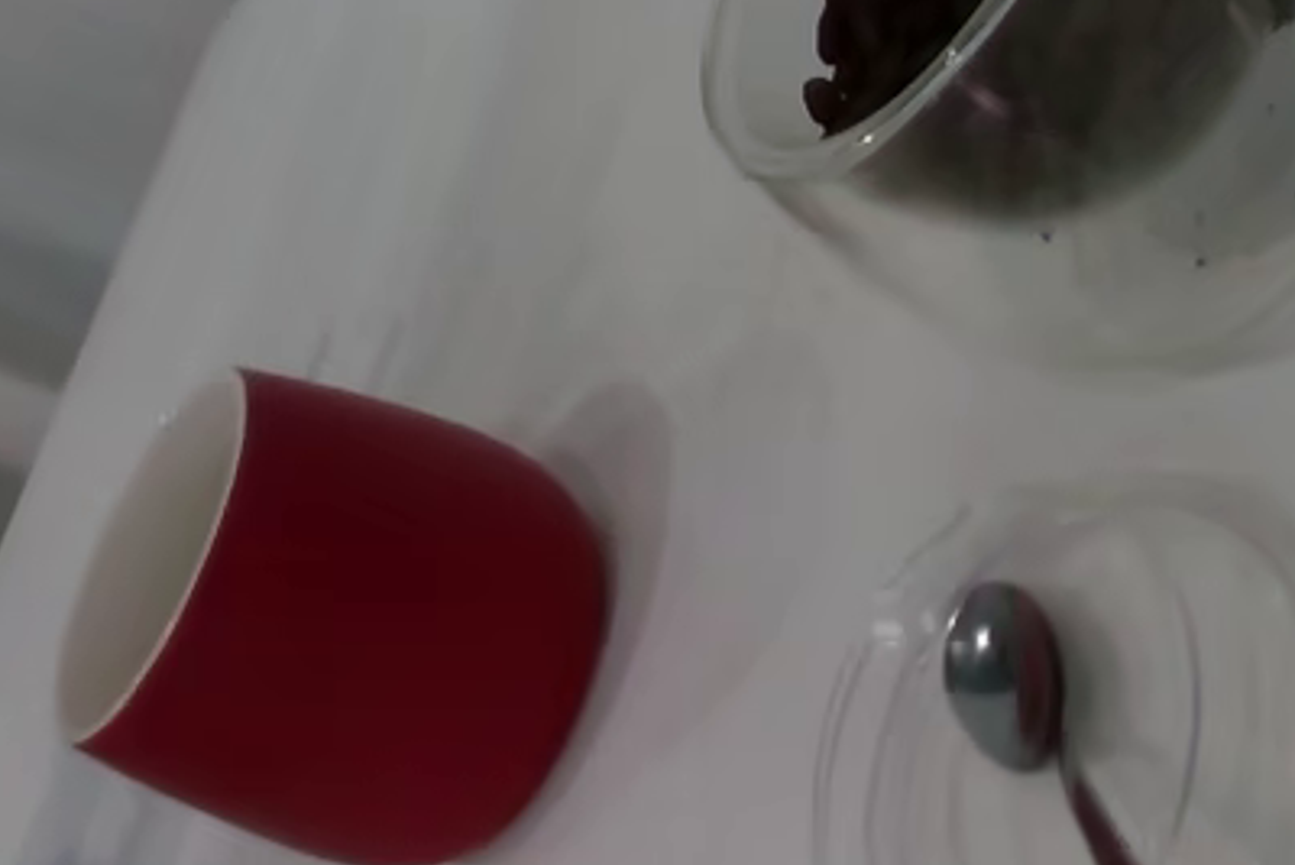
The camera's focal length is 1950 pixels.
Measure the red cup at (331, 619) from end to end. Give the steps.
Actual size ≈ 11.1 cm
Endpoints: (105, 534), (577, 712)
Size in pixels = √((577 − 105)² + (712 − 534)²) = 504 px
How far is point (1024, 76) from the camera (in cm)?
24.6
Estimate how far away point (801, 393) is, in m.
0.38
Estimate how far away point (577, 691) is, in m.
0.40
